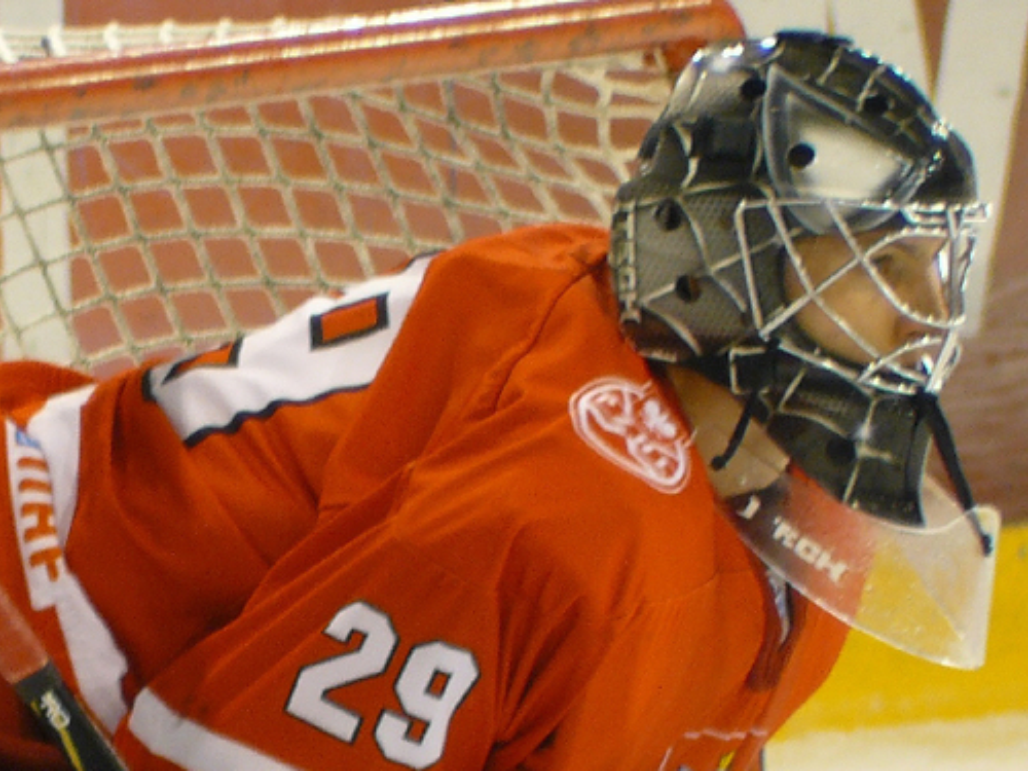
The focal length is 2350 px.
depth reading for the black goalie helmet: 140 cm
distance camera to point (885, 165): 142 cm
camera range to point (695, 144): 146 cm
camera-to-point (589, 504) distance: 133 cm
point (887, 315) camera distance: 142 cm
Distance (the black goalie helmet at (819, 305), point (695, 144)): 13 cm
